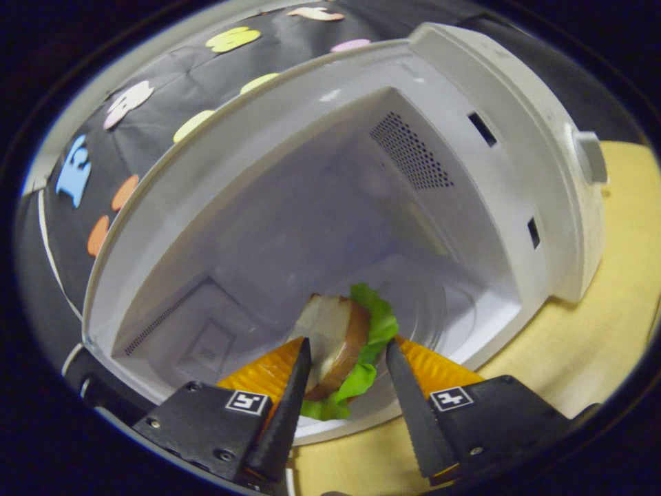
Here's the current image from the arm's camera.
| the surface at [509, 209] observed depth (inches) | 3.6 |
| the surface at [269, 398] distance from viewpoint (inches) | 2.5 |
| the surface at [438, 138] distance from lens (inches) | 3.2 |
| farther of the surface at [457, 216] and the surface at [411, 386] | surface at [457, 216] |
| the surface at [509, 209] ↔ the surface at [438, 138] distance (inches) | 2.4 |
| depth at the surface at [213, 190] (inches) | 2.9 |
| the surface at [465, 163] camera range (inches) | 3.3 |
| Distance (the surface at [457, 216], the surface at [465, 163]) (inches) | 1.9 |
